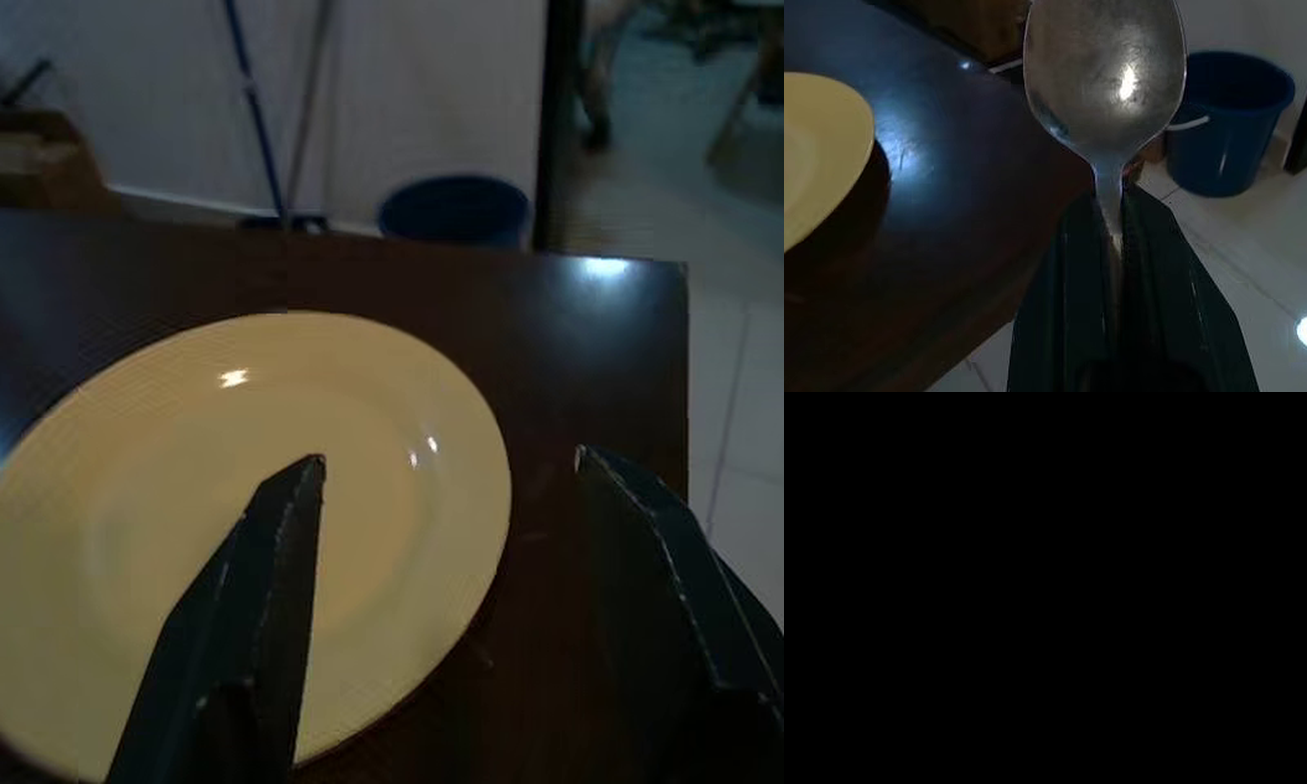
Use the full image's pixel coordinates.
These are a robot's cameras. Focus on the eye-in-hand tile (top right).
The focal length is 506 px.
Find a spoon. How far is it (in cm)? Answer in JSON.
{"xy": [1105, 50], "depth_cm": 11.7}
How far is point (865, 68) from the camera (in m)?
0.404
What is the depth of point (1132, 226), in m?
0.088
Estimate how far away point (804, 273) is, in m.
0.237
